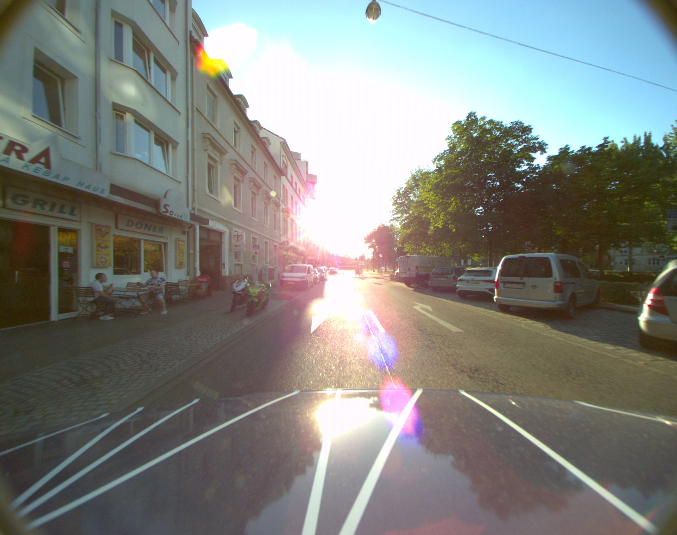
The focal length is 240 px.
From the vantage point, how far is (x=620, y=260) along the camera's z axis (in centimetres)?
7992

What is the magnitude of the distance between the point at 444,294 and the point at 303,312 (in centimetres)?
868

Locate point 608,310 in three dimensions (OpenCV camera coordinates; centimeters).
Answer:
(903, 134, 799)

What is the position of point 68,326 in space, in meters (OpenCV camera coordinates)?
(-6.97, 1.44, 6.11)

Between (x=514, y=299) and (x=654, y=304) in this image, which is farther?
(x=514, y=299)

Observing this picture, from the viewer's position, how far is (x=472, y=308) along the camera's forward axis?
360 inches

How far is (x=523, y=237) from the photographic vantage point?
561 inches

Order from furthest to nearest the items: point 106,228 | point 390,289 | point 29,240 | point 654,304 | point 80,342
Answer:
point 390,289 → point 29,240 → point 106,228 → point 80,342 → point 654,304

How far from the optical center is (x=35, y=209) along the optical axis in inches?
214

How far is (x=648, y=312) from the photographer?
3922 millimetres

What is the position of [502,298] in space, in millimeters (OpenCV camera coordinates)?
(4931, 850, 7185)

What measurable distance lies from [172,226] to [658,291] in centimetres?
1335

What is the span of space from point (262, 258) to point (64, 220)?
47.0ft

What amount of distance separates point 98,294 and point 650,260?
415 ft

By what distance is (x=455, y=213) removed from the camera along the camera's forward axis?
15455 millimetres

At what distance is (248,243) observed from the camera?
17405 millimetres

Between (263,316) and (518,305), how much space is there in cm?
790

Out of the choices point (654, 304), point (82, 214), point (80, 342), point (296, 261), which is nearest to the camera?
point (654, 304)

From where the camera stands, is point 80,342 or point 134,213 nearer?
point 80,342

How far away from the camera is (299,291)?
16.2m

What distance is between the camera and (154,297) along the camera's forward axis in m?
7.42

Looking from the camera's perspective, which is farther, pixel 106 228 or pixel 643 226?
pixel 643 226

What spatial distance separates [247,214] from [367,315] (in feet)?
42.5
